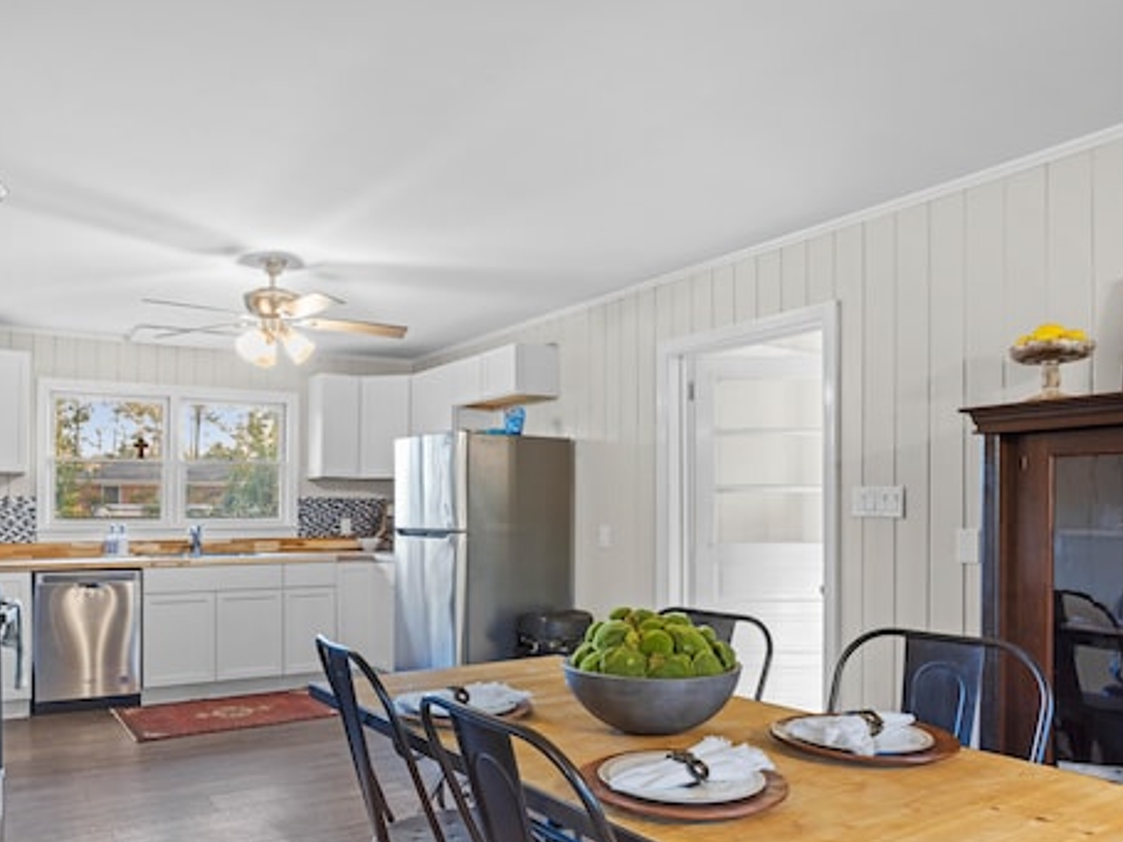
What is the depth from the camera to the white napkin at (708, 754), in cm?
144.2
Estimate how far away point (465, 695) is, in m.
1.995
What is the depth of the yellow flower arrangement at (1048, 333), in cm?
259.0
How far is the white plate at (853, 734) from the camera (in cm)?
166.3
